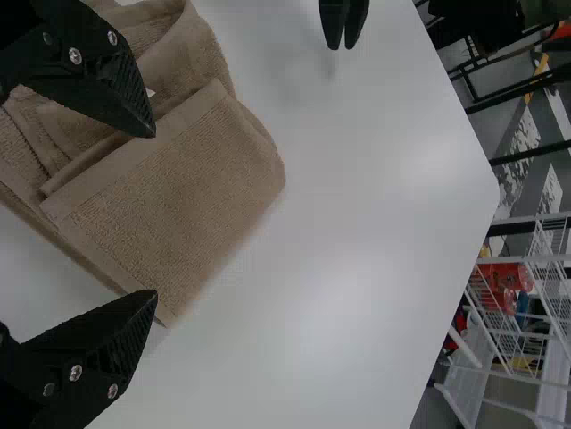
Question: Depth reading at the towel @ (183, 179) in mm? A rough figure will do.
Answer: 276 millimeters

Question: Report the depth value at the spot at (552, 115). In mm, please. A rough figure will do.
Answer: 4250 millimeters

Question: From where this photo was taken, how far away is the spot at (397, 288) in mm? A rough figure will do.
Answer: 483 millimeters

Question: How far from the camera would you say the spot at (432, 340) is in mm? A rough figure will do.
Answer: 511 millimeters

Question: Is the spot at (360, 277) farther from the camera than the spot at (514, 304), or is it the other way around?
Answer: The spot at (514, 304)

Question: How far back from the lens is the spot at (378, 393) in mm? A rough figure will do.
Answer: 426 millimeters

